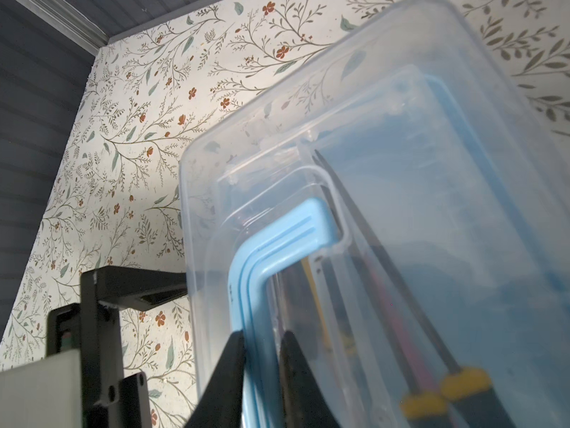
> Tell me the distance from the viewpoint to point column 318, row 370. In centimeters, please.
18.9cm.
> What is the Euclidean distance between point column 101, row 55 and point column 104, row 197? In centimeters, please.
35.9cm.
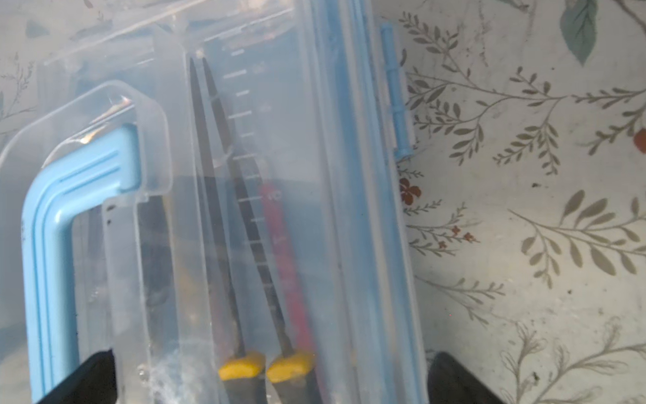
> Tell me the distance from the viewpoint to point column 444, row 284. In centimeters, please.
19.6cm.
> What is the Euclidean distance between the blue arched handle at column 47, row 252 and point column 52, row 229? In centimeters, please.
0.7cm.
